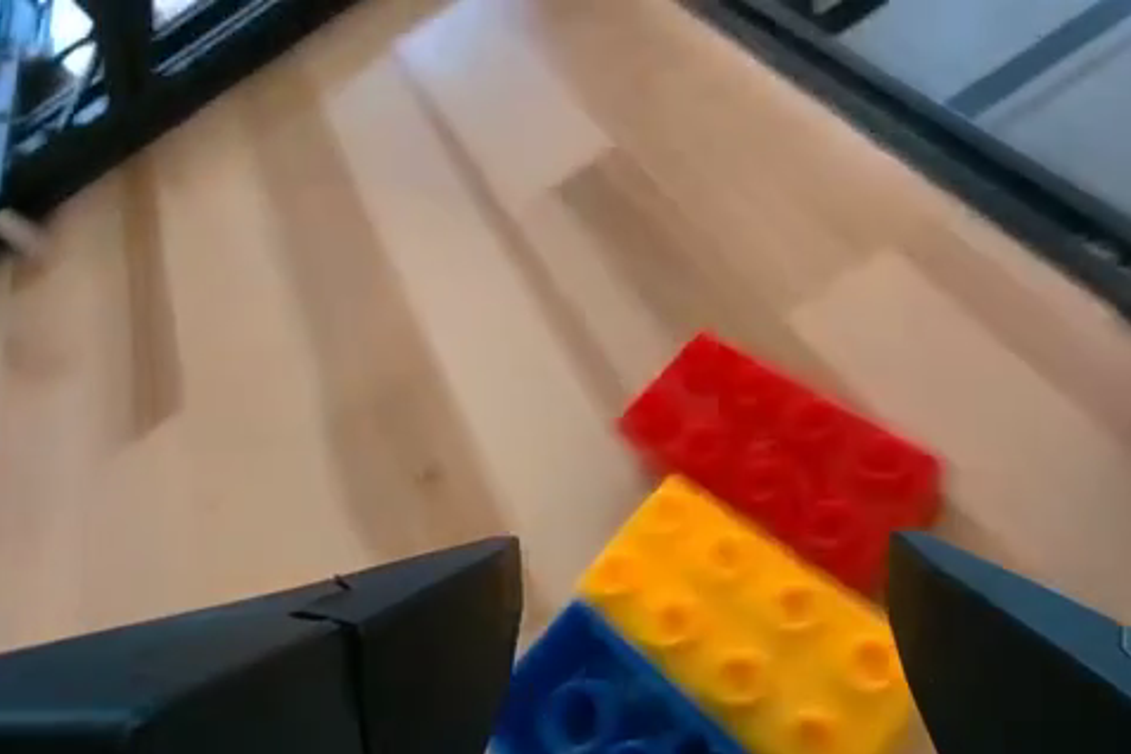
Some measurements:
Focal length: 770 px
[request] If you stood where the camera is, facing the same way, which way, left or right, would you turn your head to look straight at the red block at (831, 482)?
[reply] right
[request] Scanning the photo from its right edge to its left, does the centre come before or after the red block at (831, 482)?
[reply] after
